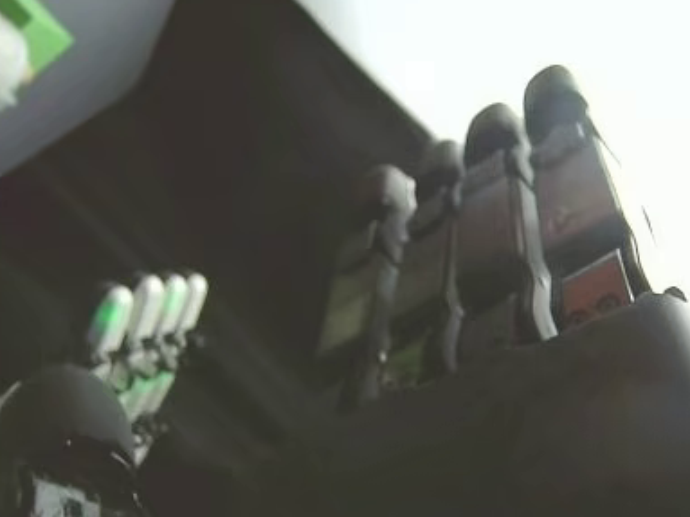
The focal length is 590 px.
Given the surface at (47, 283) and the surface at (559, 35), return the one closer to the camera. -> For the surface at (47, 283) versus the surface at (559, 35), closer to the camera is the surface at (559, 35).
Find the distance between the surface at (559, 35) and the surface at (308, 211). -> The straight-line distance between the surface at (559, 35) and the surface at (308, 211) is 41.4 centimeters.
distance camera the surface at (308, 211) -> As far as I can tell, the surface at (308, 211) is 87.1 centimeters from the camera.
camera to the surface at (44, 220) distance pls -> The scene depth at the surface at (44, 220) is 82.8 centimeters.
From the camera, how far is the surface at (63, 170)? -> The distance between the lens and the surface at (63, 170) is 84.2 centimeters.
